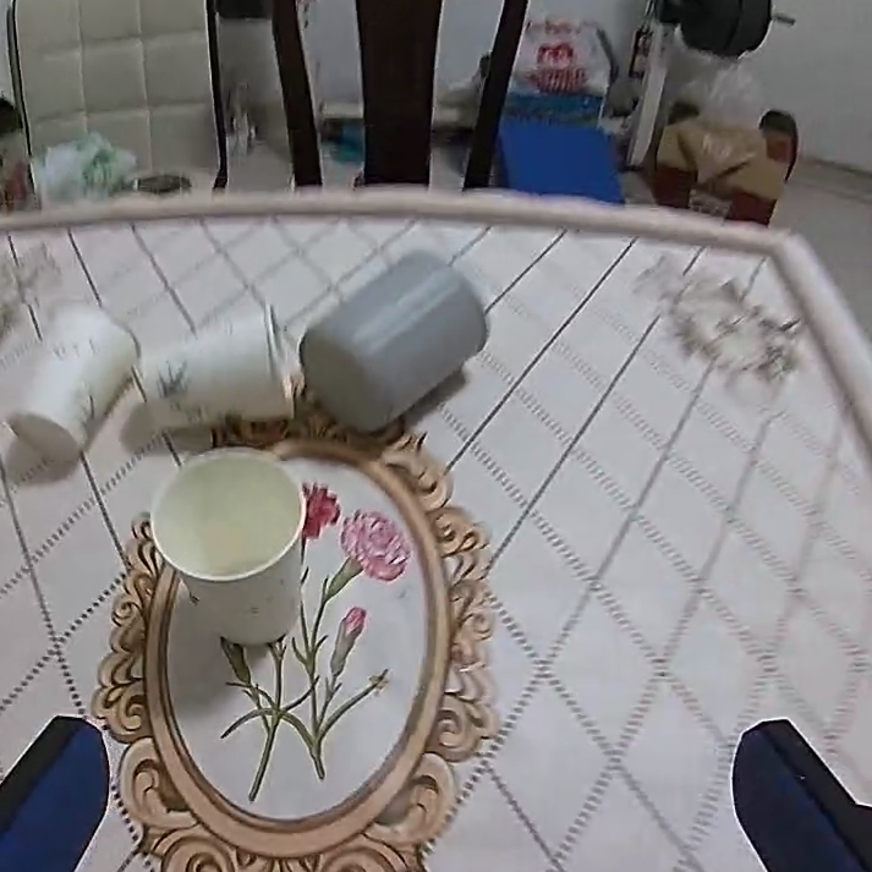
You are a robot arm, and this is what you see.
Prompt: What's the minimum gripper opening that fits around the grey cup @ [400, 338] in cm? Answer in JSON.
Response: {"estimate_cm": 7.9}

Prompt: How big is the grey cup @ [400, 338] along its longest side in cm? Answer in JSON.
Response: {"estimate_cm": 12.7}

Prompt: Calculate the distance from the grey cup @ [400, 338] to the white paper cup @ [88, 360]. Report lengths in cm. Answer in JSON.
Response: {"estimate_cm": 21.1}

